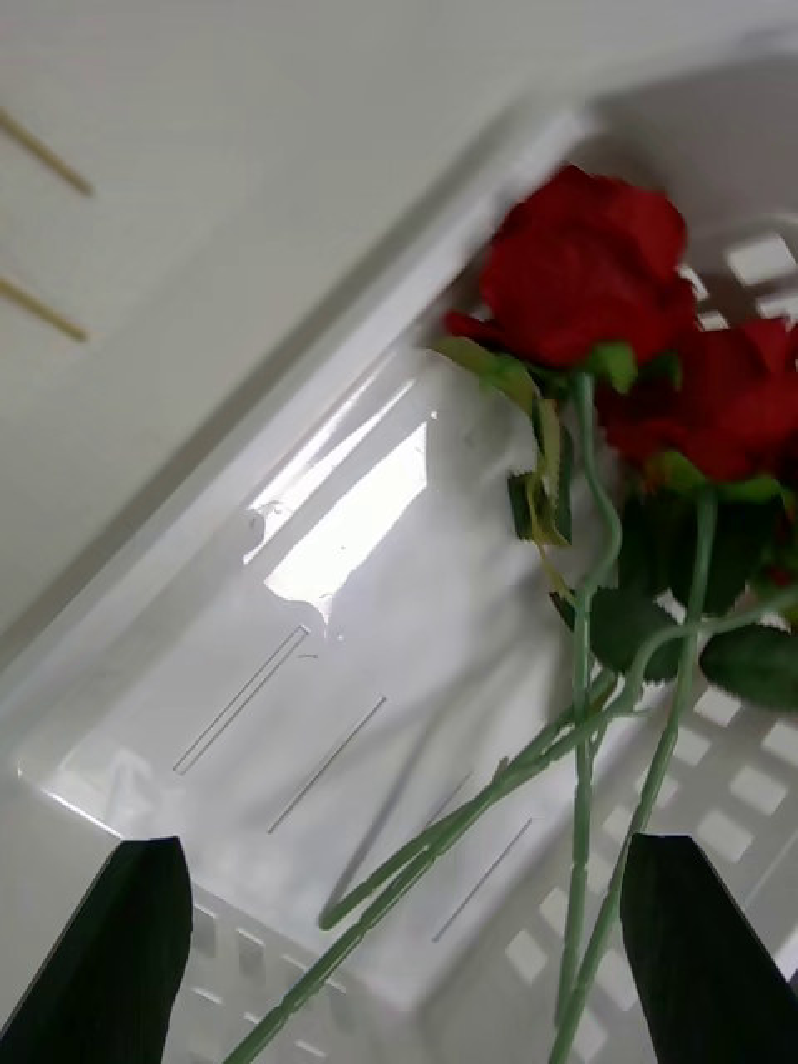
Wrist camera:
(1) What's the distance from my viewpoint to the red flowers?
Solution: ~20.8 centimetres
(2) Jaw opening for the red flowers?
Solution: ~6.7 centimetres
